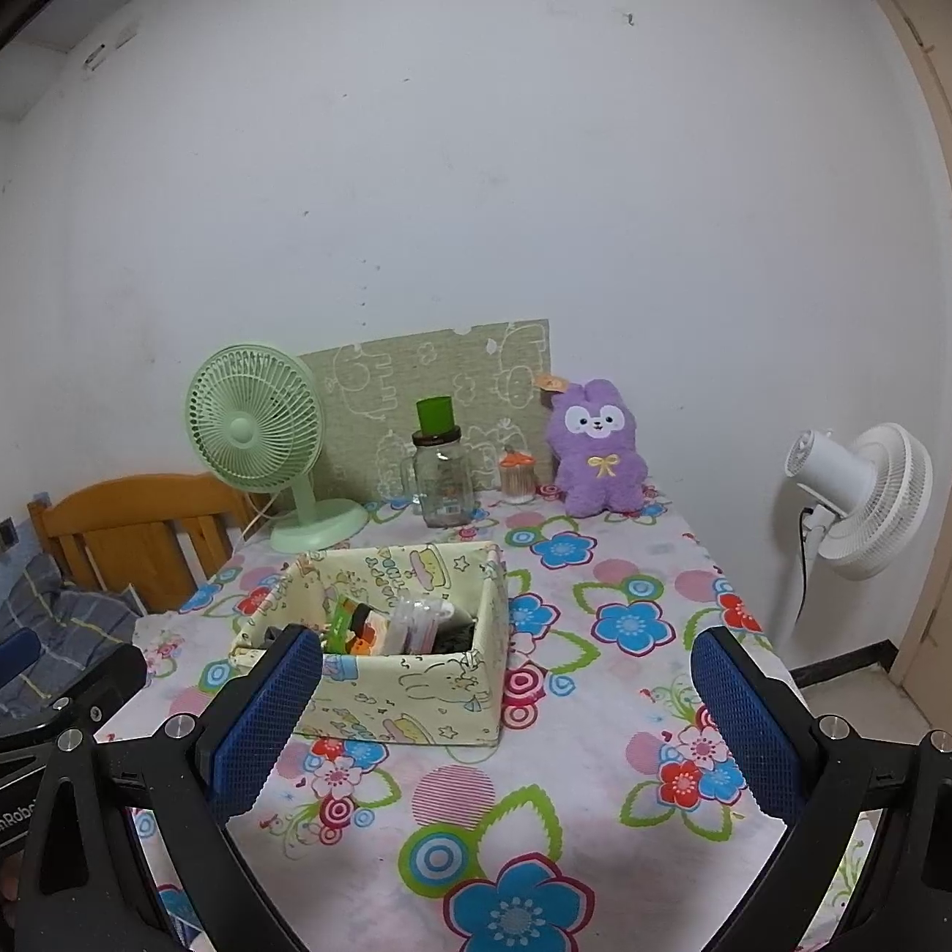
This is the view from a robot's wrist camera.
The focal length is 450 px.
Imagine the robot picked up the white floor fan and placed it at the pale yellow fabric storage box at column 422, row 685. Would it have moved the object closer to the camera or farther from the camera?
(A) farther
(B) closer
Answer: B
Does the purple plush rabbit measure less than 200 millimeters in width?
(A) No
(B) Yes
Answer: B
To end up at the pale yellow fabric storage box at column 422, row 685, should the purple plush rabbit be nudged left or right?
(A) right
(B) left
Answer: B
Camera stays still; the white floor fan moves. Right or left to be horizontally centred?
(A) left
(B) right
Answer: A
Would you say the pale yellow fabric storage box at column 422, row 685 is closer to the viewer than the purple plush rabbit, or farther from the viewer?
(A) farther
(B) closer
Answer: B
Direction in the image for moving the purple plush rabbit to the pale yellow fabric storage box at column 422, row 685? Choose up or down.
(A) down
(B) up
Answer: A
